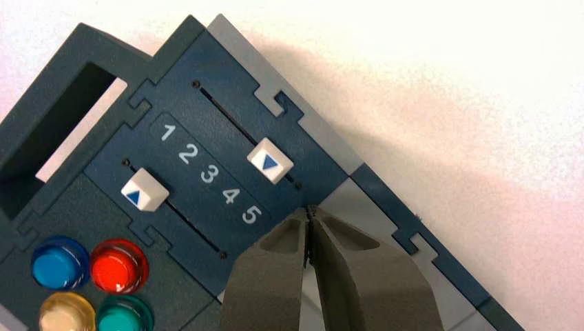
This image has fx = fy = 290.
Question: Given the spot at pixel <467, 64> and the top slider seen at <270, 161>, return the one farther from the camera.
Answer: spot at pixel <467, 64>

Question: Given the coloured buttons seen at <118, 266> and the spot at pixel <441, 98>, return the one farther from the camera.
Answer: spot at pixel <441, 98>

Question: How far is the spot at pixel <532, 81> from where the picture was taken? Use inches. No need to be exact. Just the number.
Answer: 9

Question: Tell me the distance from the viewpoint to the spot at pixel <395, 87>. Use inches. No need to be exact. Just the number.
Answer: 9

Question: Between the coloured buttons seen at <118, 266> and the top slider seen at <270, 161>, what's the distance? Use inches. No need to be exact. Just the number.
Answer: 4

